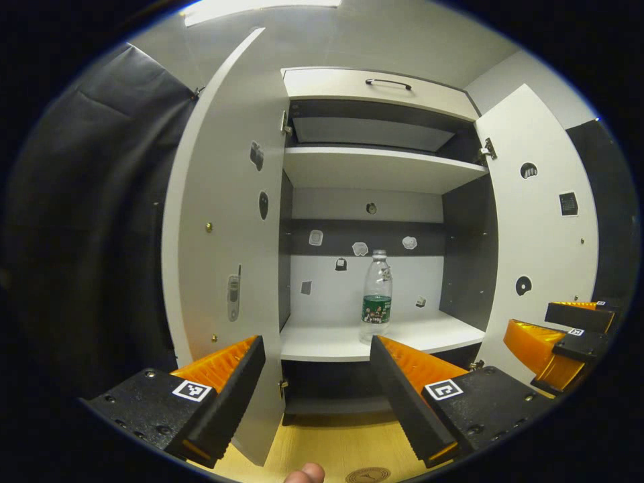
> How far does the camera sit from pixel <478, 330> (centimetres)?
38.6 centimetres
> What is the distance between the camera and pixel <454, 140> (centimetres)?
48.1 centimetres
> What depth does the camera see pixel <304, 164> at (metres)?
0.448 metres
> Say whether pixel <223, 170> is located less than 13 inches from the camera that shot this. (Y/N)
Y
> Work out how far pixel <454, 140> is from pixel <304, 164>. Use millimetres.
459 millimetres
